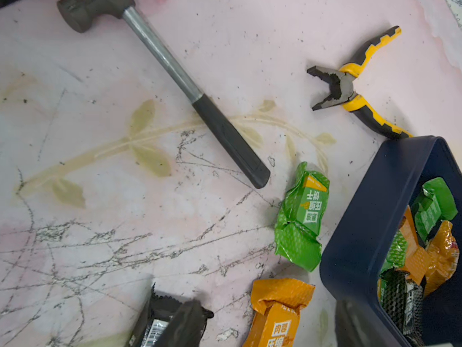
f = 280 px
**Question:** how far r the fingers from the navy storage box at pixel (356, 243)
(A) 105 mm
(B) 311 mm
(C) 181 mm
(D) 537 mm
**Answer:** C

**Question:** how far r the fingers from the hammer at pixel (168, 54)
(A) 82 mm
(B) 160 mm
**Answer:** B

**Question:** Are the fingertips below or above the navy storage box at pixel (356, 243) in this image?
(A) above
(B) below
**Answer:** B

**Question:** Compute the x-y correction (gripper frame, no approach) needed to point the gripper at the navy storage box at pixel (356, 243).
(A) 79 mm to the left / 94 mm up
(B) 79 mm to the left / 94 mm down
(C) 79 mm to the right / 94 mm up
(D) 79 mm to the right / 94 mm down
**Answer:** D

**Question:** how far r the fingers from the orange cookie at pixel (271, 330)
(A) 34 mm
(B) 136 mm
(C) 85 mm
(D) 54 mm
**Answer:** B

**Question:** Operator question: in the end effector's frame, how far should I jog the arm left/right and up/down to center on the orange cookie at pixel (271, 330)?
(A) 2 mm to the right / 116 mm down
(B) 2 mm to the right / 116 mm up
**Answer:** A

